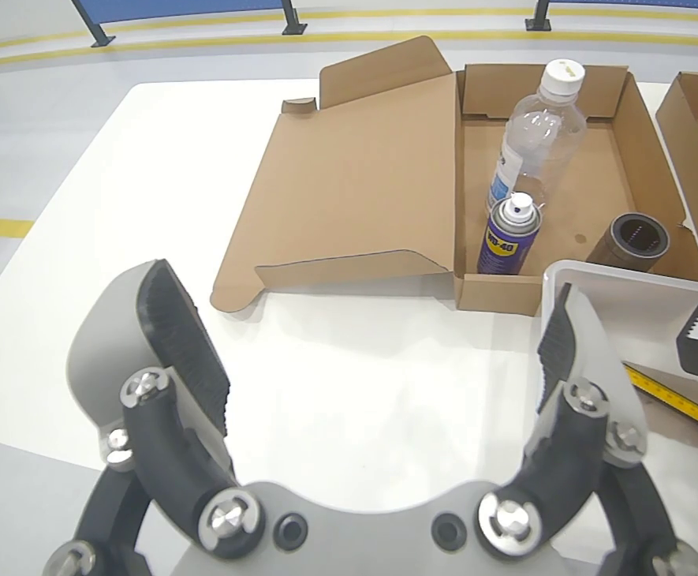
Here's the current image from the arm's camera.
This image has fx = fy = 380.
As far as I can tell, pixel (72,24) is 254.9 centimeters from the camera.
The distance from the camera to pixel (500,404) is 33.8 centimeters.
Pixel (320,379) has a depth from the camera of 37.4 centimeters.
